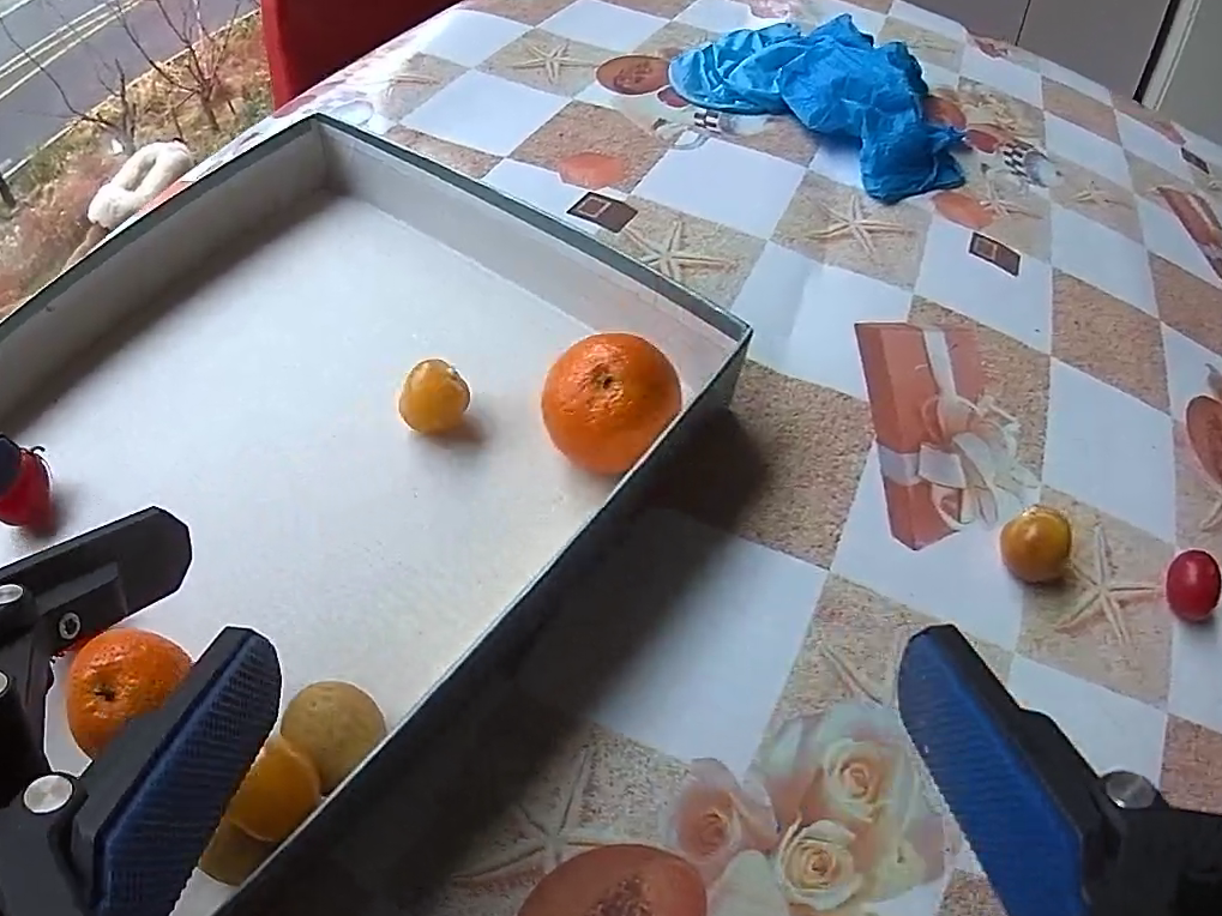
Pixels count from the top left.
Prompt: If my eyes are on the red tomato near [1193, 582] and I'm where the camera is, should I glance left or right to spot the large orange near [614, 392]?
Response: left

Prompt: Moving the yellow fruit near [335, 723] the greatest distance sideways to touch a side border, which border, left or right, would it touch?
Response: right

Prompt: If motion from the large orange near [614, 392]'s position to the yellow fruit near [335, 723]'s position continued one more equal step, would it end up to the right or left of the yellow fruit near [335, 723]?
Response: left

Prompt: With y measured upward from the image's bottom edge, is the y of the large orange near [614, 392] less than the y of the yellow fruit near [335, 723]?
Response: no

